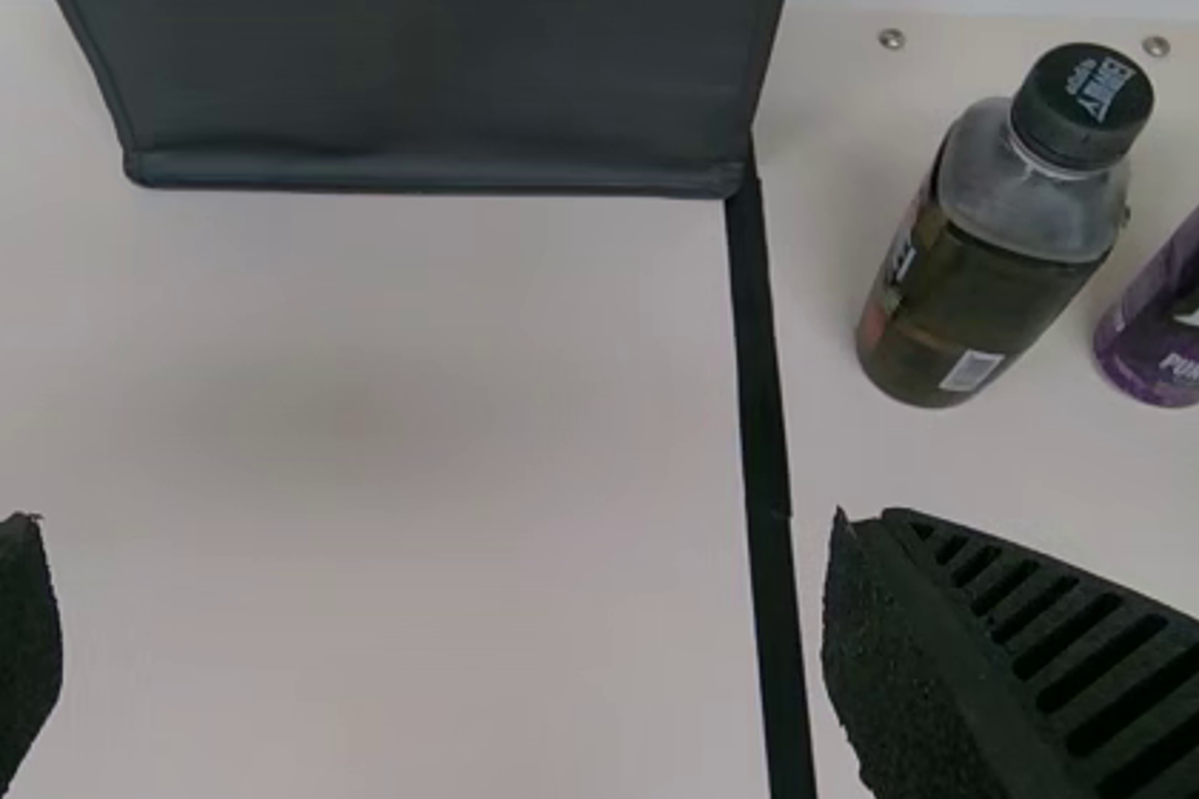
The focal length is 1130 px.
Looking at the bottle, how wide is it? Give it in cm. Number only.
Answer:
6.6
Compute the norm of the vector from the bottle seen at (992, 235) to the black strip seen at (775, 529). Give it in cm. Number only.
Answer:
14.6
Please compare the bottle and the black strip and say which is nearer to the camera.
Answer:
bottle
